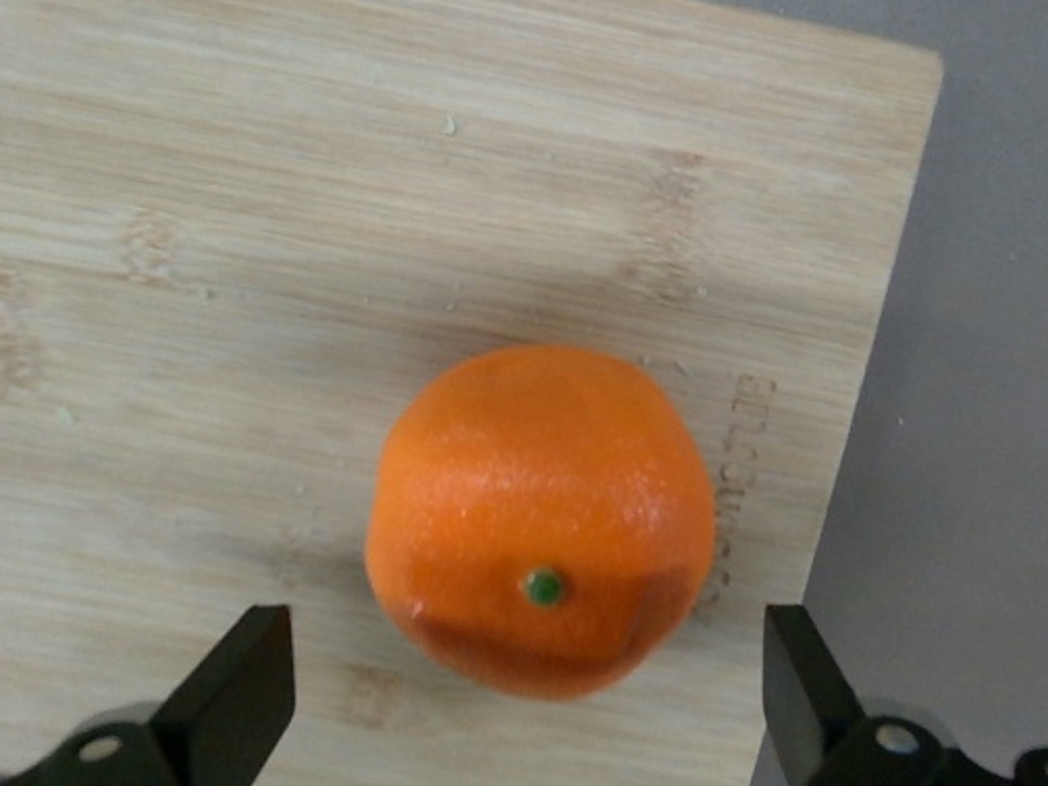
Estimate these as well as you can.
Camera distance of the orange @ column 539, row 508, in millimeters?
149 mm.
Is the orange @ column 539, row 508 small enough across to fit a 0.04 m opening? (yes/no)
No.
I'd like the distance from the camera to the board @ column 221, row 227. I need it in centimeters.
19.4 cm.
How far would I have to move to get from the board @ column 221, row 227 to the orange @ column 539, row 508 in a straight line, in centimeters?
10.7 cm.
